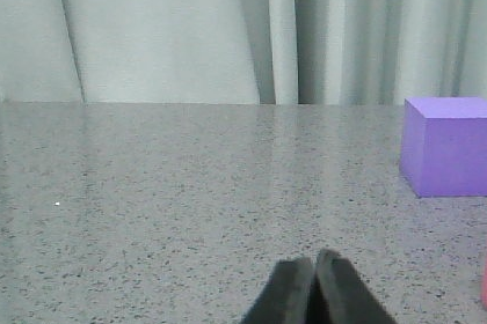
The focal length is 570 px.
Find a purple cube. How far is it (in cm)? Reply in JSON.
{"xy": [456, 138], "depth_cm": 39.4}
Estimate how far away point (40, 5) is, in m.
0.599
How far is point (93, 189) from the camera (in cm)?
41.3
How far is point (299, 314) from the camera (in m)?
0.094
